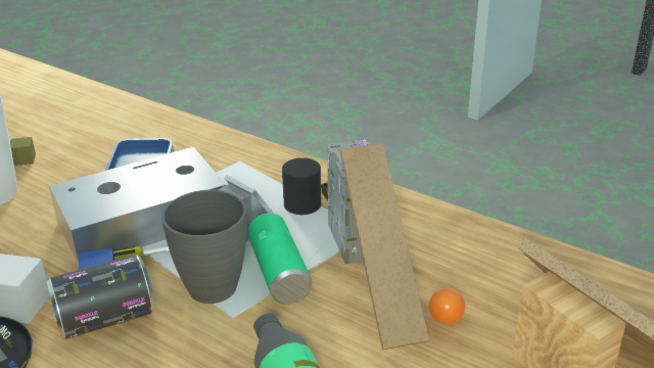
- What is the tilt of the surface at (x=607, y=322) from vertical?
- 90 deg
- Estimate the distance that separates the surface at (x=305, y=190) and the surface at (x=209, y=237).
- 0.24 m
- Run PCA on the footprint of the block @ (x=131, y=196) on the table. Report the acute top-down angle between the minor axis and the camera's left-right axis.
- 61 deg
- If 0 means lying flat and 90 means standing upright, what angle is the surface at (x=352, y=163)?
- 38 deg
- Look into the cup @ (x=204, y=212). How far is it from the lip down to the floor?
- 0.11 m
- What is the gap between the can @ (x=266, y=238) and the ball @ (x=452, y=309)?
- 0.14 m
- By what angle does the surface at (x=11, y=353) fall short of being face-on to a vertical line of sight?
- 0 deg
